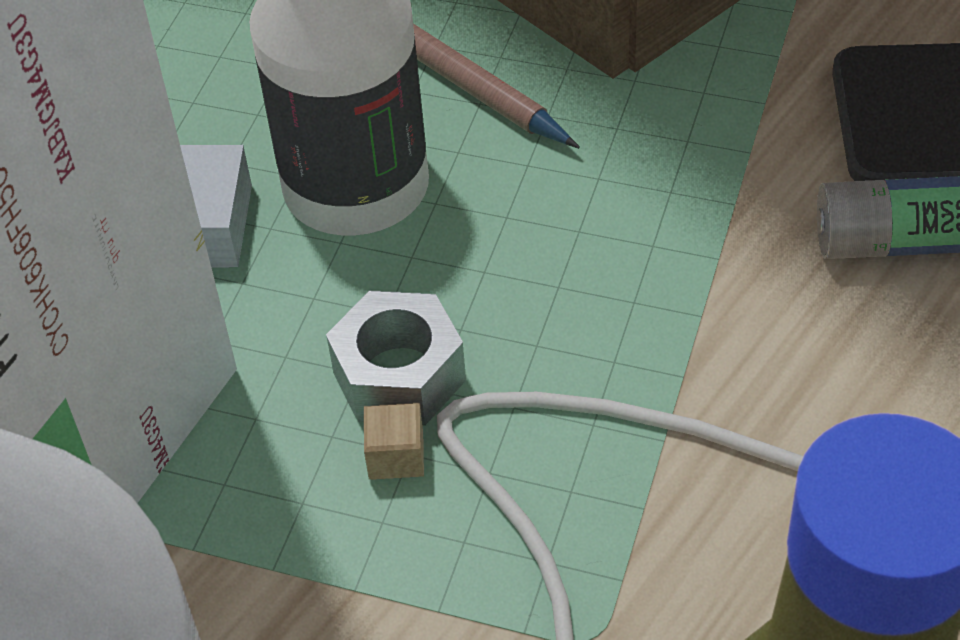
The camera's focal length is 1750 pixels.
Prompt: Can you see whether the pen at (488, 88) or the cube at (393, 441) is farther from the camera?
Response: pen

Prompt: What depth does the camera see the nut at (395, 330) at (centimetres)? Number only.
Response: 57.9

Prompt: Tell me if the battery at (889, 217) is nearer to the camera than 99 centimeters.
Response: Yes

Prompt: Guess how far the spot at pixel (875, 86) is from the lens. (Unit: centimetres) Number only.
Response: 64.4

Prompt: What depth would a depth sensor at the camera report for the spot at pixel (321, 111) (centimetres)? Number only.
Response: 57.4

Prompt: Tell me how far into the scene the spot at pixel (939, 413) sits, measured from the camera. (Unit: centimetres) Number only.
Response: 55.9

Prompt: I'm trying to tell which is farther from the camera, the spot at pixel (84, 10) or the spot at pixel (291, 637).
Response: spot at pixel (291, 637)

Prompt: how far away is the spot at pixel (781, 315) from the camera in this shot
(Unit: centimetres) Number only.
Response: 58.8

